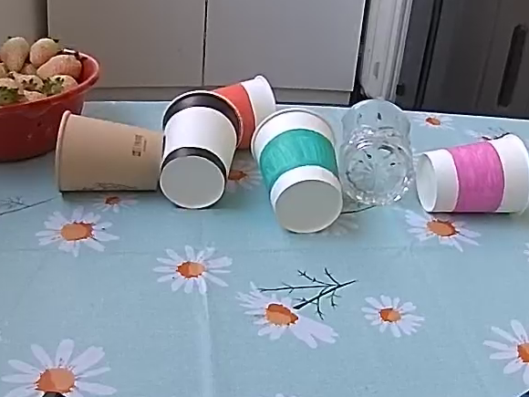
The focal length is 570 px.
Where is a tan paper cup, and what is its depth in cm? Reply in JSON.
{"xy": [106, 152], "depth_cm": 44.2}
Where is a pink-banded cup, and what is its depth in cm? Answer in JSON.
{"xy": [475, 175], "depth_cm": 47.2}
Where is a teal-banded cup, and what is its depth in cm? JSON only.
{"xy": [297, 171], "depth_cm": 42.9}
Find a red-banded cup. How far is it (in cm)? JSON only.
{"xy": [247, 102], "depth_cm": 52.9}
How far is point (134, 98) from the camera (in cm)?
176.5
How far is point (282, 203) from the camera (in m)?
0.433
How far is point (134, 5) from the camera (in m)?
1.589
